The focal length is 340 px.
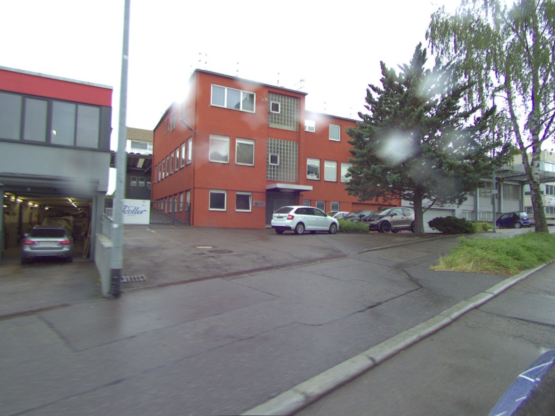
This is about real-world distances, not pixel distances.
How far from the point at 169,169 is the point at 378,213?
52.9ft

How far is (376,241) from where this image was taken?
12668mm

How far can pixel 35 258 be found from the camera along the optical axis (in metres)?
14.0

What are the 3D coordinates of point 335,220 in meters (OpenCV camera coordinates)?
(3.19, 0.67, 19.47)

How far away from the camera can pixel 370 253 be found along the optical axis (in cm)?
995

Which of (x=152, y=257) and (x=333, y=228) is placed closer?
(x=152, y=257)

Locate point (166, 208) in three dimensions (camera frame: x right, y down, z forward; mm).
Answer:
(-9307, 33, 28145)

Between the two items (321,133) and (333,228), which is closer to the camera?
(333,228)

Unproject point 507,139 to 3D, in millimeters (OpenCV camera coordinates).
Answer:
(10009, -2892, 15771)

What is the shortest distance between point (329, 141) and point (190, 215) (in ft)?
46.2

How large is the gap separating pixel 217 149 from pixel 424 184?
1464 centimetres

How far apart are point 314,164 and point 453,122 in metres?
15.2

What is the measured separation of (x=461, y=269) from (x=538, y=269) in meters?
2.25

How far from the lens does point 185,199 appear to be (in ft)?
73.1

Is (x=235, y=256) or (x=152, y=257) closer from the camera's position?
(x=152, y=257)

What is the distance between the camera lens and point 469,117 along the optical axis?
17.5 metres

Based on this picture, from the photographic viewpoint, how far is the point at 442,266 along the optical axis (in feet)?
26.4

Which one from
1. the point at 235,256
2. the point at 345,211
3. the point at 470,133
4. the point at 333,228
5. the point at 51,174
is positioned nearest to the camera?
the point at 235,256

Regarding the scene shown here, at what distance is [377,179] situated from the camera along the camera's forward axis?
16617 millimetres

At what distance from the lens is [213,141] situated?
81.7ft

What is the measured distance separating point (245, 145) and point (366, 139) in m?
11.2

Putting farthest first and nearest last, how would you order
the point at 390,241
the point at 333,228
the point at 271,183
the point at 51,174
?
1. the point at 271,183
2. the point at 333,228
3. the point at 51,174
4. the point at 390,241

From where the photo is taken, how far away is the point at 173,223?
20.1m
